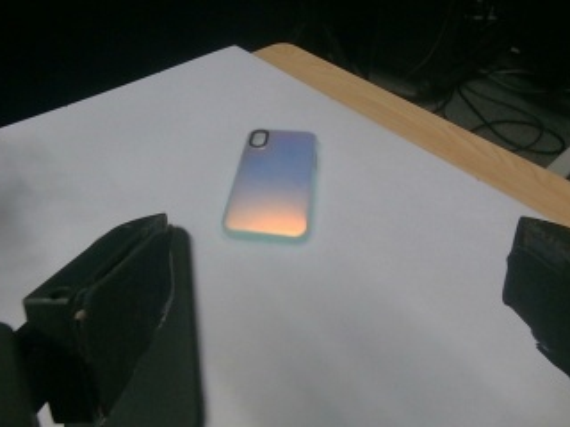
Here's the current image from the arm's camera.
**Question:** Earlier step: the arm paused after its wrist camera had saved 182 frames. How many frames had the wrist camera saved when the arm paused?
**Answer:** 182 frames

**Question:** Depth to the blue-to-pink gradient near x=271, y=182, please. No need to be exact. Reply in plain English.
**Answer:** Close to 37 cm.

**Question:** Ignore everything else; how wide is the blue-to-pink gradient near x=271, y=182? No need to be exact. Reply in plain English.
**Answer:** Approximately 8 cm.

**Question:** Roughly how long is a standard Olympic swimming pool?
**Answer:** 50 metres

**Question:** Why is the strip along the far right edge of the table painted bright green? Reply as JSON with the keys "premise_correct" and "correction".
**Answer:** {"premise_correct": false, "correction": "The strip along that edge is a light wood colour, not bright green."}

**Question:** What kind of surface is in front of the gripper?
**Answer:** A white tabletop or covering

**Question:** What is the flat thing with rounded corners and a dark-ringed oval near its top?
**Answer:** A phone or phone case

